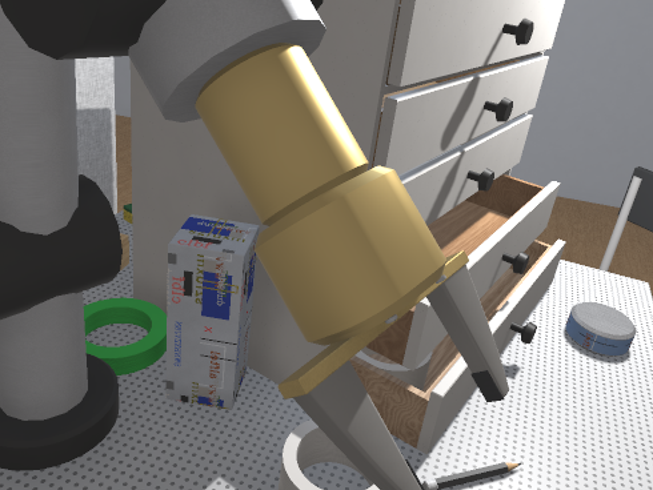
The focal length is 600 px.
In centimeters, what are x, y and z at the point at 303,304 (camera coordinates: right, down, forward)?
(-0.9, 2.3, 23.2)

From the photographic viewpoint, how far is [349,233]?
0.22m

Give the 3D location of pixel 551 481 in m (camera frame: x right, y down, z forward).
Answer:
(0.222, 0.233, 0.600)

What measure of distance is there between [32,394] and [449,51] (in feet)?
1.56

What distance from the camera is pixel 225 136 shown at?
0.761ft

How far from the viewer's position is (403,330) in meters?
0.57

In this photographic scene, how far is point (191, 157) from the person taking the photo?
63.6cm

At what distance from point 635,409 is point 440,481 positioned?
294 mm

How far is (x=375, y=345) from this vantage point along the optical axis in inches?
23.34

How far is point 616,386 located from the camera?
0.74 metres

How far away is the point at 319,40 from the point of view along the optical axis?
0.844ft

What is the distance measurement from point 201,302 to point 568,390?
0.45 metres

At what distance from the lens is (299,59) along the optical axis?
233 millimetres

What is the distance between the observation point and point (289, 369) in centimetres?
65.5

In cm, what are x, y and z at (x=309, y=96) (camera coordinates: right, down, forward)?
(-0.6, -5.7, 22.9)

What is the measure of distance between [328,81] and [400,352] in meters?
0.26

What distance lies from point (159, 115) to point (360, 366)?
13.33 inches

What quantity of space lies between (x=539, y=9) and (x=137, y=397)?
0.64m
